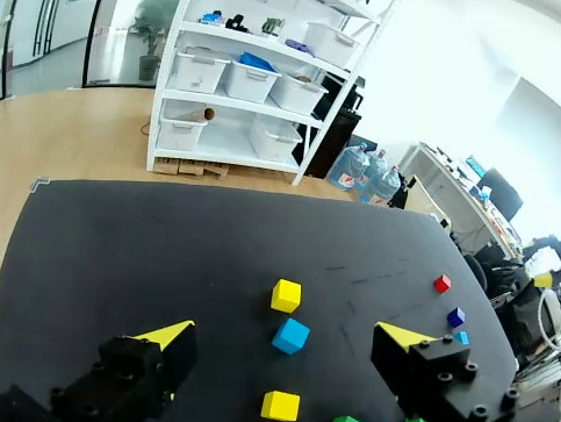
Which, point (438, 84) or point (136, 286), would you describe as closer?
point (136, 286)

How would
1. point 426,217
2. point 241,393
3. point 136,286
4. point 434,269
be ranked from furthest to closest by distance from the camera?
point 426,217, point 434,269, point 136,286, point 241,393

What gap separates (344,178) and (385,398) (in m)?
1.991

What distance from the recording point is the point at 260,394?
8.32 inches

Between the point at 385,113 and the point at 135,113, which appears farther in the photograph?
the point at 385,113

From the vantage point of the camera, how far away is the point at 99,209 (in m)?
0.292

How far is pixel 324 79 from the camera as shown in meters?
1.740

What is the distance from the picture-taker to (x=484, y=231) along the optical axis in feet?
6.743

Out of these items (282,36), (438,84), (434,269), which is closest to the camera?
(434,269)

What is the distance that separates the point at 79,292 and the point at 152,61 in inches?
116.47

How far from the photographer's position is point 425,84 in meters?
1.978

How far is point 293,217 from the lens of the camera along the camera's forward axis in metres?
0.454

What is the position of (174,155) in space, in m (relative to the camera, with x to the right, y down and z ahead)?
(-0.662, -0.363, 1.417)

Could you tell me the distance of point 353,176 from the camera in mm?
2096

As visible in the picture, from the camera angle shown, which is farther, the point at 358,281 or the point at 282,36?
the point at 282,36

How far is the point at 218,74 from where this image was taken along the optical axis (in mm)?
1164

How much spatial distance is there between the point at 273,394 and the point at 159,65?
3126mm

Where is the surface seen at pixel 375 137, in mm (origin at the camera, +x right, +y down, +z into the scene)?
(992, -790, 2366)

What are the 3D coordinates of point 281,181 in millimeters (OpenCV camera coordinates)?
(9, -225, 1885)

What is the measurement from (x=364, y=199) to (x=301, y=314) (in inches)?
77.10

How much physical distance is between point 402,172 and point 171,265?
2904mm

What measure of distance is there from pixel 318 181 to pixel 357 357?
190.7 centimetres

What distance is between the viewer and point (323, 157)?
78.24 inches
